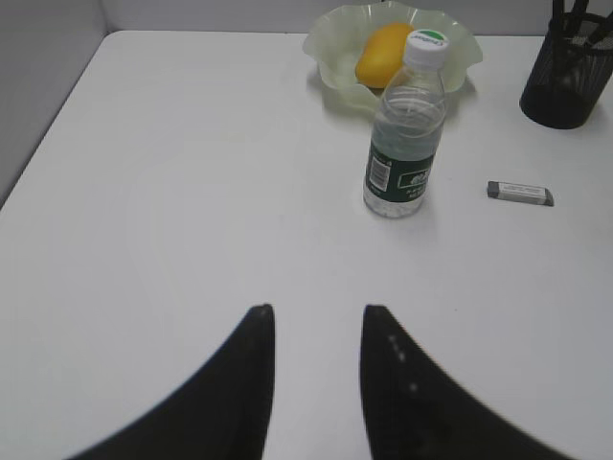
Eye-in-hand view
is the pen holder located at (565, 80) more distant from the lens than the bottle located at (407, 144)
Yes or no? Yes.
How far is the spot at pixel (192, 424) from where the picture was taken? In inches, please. About 2.7 inches.
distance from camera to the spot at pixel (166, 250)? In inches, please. About 16.8 inches.
